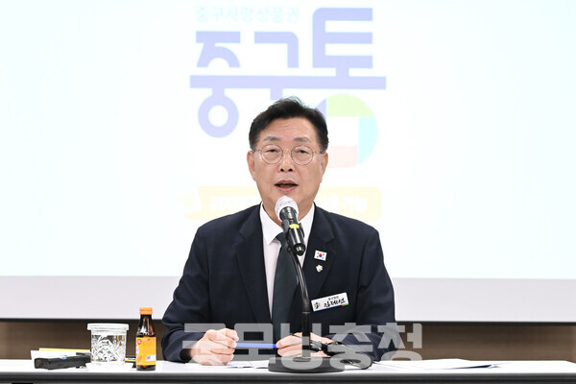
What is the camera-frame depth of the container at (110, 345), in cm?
205.0
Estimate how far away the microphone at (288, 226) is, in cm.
199.1
